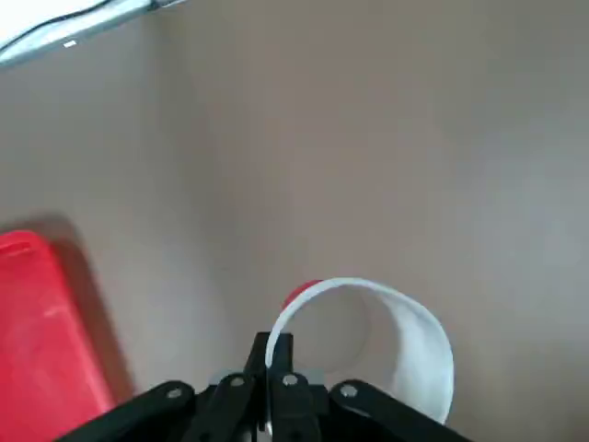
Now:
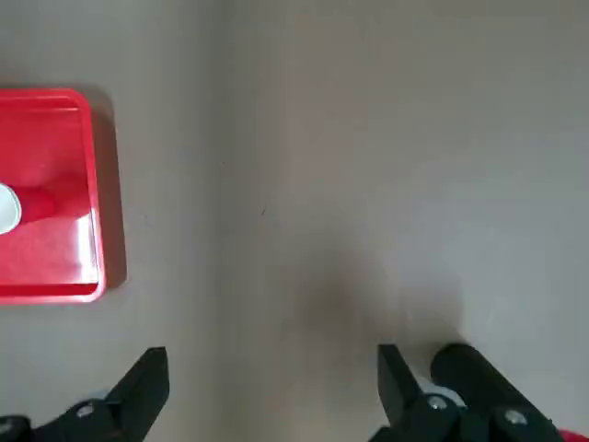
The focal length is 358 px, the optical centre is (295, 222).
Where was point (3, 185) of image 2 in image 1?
out of view
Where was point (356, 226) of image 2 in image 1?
[427, 308]
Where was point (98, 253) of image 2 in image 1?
hidden
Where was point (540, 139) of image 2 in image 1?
out of view
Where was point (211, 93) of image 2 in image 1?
[187, 184]
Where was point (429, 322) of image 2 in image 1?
[571, 416]
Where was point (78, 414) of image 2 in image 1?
on the gripper
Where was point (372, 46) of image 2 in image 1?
[384, 56]
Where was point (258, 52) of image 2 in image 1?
[230, 114]
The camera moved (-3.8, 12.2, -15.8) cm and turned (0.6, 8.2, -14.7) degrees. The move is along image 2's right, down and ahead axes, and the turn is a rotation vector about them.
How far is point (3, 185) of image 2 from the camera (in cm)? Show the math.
Match in image 1: out of view, so can't triangulate
Depth by eye: about 46.8 cm
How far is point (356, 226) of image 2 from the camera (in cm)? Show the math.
Match in image 1: (427, 308)
Lens distortion: small
Corrected for the turn = (427, 308) rotated by (-0.6, -8.2, 14.7) degrees = (347, 332)
Disparity in y = 332 - 226 = 106 px
Pixels from centre = 332 - 222 = 110 px
Depth = (focal length * move down - pixels from centre * move ahead) / disparity = (358 * 12.2 - 110 * (-15.8)) / 106 = (4367.6 - (-1738)) / 106 = 6105.6 / 106 = 57.6 cm
